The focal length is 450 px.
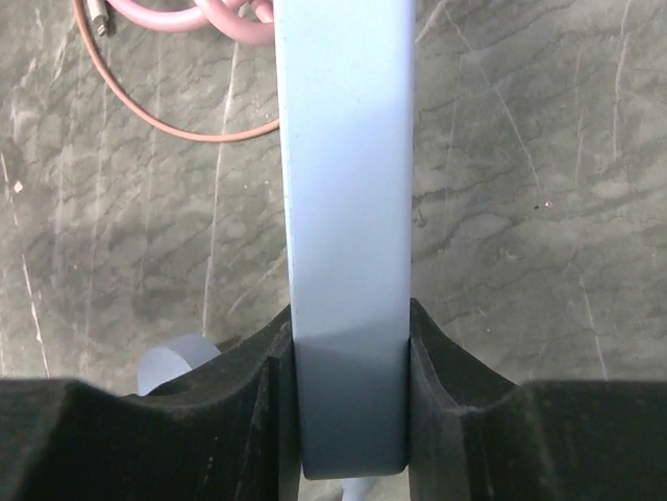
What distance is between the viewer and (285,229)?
18.6 centimetres

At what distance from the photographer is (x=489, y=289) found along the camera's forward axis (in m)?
0.149

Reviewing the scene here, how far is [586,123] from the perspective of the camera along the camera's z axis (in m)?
0.130

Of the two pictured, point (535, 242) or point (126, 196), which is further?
point (126, 196)

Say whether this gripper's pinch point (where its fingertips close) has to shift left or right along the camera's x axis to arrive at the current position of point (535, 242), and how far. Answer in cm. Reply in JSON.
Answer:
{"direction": "right", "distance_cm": 5.7}

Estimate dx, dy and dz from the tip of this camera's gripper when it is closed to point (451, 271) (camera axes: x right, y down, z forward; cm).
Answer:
(3.3, -1.1, 0.6)

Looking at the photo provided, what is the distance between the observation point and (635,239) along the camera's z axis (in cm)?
12.7

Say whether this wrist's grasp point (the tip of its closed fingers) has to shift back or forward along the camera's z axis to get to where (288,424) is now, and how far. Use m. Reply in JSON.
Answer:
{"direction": "back", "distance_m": 0.043}

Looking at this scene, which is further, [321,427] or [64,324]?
[64,324]

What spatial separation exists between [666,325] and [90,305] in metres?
0.257

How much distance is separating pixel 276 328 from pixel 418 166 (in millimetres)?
79

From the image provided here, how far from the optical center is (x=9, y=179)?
269mm

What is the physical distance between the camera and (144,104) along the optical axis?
21.5 cm

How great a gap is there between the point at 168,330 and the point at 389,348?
0.151 m

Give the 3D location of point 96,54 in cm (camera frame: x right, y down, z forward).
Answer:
(-11.3, -9.4, 22.6)

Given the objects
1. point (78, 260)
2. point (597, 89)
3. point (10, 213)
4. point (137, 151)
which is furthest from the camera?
point (10, 213)

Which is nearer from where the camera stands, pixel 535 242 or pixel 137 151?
pixel 535 242

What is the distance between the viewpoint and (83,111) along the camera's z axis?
9.24 inches

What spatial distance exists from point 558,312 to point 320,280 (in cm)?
8.6

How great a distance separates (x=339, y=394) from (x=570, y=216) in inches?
3.54

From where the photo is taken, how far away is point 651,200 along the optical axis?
0.124m

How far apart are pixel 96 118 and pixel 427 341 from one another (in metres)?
0.208

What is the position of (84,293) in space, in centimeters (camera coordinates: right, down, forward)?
(-13.0, 2.3, 24.9)

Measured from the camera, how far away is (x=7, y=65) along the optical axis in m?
0.259

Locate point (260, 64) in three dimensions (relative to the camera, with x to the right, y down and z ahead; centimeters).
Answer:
(-2.9, -7.4, 18.4)

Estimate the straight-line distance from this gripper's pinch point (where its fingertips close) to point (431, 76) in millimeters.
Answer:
81

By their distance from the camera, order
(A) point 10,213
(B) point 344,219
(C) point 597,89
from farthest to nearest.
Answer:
1. (A) point 10,213
2. (C) point 597,89
3. (B) point 344,219
